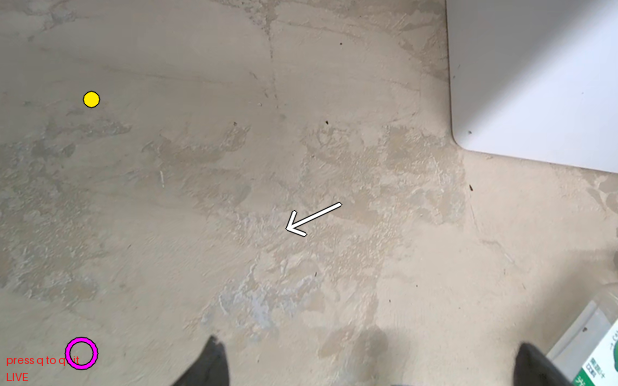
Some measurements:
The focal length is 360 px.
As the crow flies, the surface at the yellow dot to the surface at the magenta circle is 16.1 centimetres.
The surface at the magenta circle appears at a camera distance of 25.2 centimetres.
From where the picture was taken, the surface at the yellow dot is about 29.5 centimetres away.
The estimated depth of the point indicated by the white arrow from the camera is 28.0 centimetres.
